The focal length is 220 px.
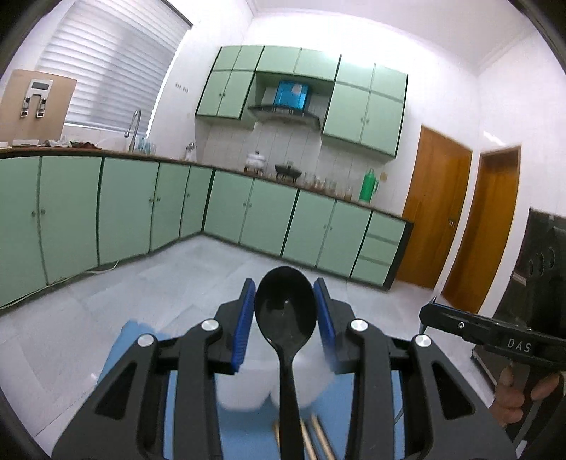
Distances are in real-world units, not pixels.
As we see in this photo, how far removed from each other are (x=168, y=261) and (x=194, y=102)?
1918mm

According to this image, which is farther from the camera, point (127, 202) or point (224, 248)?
point (224, 248)

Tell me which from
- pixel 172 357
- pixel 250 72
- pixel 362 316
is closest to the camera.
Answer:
pixel 172 357

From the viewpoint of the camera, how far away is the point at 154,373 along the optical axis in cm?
4.9

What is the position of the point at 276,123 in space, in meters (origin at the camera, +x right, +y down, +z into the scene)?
(-0.094, -1.353, 2.480)

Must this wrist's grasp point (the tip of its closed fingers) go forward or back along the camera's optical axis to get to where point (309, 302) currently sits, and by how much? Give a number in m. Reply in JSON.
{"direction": "back", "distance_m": 0.028}

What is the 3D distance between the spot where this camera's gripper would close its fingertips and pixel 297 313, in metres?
0.030

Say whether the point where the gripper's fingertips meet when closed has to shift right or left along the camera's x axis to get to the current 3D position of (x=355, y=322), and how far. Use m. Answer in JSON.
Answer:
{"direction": "right", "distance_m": 0.026}

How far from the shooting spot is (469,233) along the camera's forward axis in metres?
2.066

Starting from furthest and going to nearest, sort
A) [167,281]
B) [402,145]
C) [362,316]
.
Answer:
[402,145]
[362,316]
[167,281]

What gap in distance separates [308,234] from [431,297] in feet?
5.881

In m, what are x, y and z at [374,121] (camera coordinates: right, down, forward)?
(0.920, -1.127, 1.868)

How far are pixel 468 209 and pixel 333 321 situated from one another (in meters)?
3.163

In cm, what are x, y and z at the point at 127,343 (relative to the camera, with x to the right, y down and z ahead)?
(-25.4, 18.0, 24.8)

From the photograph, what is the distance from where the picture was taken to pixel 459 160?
6.824 ft

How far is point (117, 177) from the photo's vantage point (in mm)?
1022

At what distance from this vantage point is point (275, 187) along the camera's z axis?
210.9cm

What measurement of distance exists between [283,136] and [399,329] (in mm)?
2428

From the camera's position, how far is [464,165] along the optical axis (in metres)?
2.072

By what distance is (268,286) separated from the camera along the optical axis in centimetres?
10.8

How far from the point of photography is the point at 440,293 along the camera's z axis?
2.345 metres

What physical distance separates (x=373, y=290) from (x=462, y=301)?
128.6 centimetres

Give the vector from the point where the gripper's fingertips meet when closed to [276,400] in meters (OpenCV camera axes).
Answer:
(-0.010, 0.190, 0.095)

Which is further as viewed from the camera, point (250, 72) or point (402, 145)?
point (402, 145)

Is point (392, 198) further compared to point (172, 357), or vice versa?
point (392, 198)

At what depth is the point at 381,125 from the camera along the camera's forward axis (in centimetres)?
186.1

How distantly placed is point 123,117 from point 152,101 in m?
0.381
